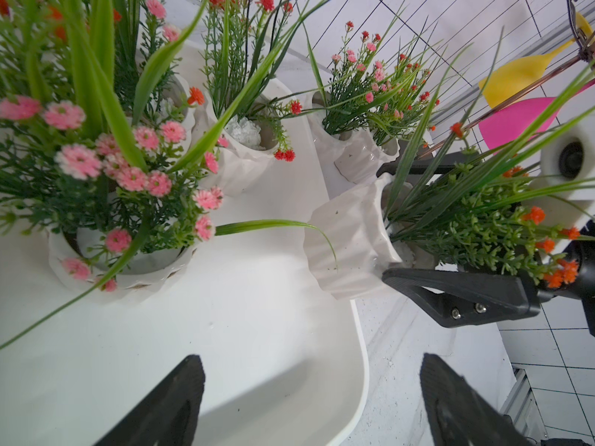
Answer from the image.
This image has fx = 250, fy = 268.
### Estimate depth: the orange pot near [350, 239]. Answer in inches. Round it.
7

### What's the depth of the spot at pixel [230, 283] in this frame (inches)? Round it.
10

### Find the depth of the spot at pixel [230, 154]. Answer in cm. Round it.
23

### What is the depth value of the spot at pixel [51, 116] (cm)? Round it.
9

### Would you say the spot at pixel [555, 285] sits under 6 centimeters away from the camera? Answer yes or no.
No

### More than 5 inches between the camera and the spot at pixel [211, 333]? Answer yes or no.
Yes

